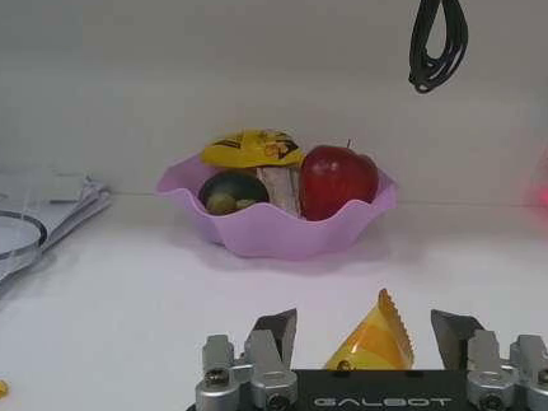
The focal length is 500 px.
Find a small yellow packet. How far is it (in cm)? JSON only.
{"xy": [249, 148], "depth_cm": 46.9}
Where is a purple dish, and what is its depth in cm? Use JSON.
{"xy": [261, 230], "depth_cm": 39.4}
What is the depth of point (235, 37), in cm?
52.0
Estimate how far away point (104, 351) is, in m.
0.290
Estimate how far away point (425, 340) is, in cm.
32.6
